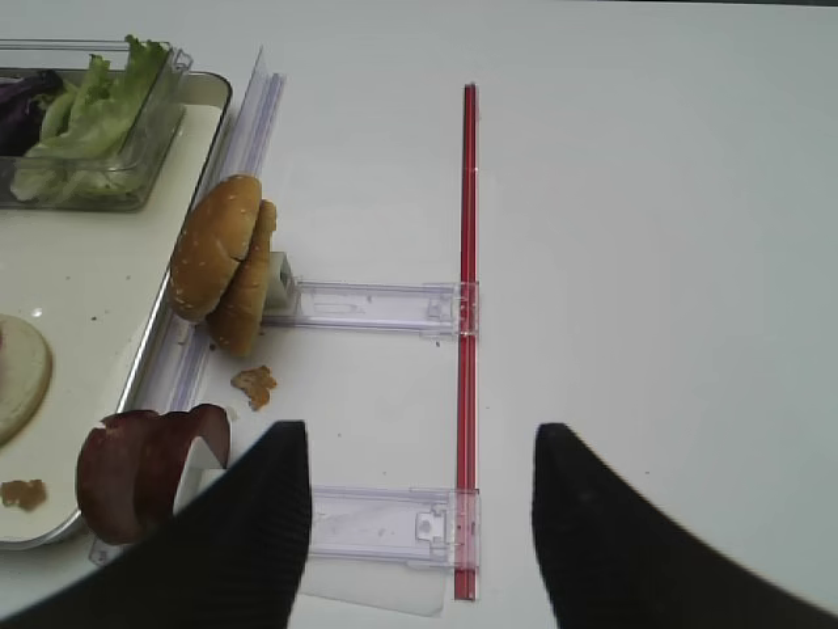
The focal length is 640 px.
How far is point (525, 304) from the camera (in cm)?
40.5
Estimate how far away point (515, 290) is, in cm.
41.1
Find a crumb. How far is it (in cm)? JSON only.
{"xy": [257, 380], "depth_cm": 37.2}
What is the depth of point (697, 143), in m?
0.491
